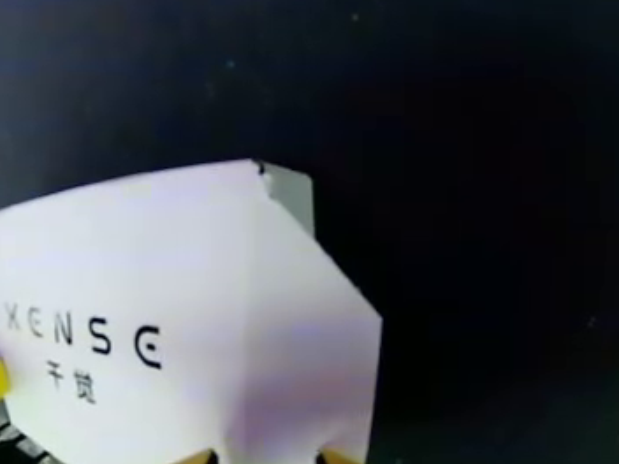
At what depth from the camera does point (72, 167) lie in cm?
17.7

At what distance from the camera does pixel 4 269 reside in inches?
5.72

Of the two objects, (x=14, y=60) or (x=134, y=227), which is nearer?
(x=134, y=227)

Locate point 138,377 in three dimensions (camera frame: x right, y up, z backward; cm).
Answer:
(-5.7, -4.7, -10.6)

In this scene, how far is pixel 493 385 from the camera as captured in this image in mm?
124

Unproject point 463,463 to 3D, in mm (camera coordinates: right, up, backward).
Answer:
(72, -96, -129)

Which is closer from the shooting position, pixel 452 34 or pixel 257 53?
pixel 452 34

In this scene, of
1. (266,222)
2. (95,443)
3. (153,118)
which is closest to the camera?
(266,222)

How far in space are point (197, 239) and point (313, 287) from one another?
3.5cm

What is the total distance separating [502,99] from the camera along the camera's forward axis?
114 mm

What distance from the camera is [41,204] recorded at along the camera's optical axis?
0.130 m

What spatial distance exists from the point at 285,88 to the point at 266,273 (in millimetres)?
79

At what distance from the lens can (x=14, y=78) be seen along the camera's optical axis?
191mm

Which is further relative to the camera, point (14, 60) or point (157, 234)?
point (14, 60)

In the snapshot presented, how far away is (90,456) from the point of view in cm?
11.9

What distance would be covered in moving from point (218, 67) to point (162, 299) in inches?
3.97

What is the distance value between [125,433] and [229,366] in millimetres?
60

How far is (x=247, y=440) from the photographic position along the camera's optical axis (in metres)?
0.094

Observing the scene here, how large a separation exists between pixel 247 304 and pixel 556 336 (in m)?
0.115

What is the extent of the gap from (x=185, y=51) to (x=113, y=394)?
5.86 inches

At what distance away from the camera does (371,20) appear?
0.405ft

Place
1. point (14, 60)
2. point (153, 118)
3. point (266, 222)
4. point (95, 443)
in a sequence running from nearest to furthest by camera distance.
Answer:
point (266, 222) < point (95, 443) < point (153, 118) < point (14, 60)

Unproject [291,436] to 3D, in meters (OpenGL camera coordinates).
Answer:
(-0.004, -0.061, -0.098)
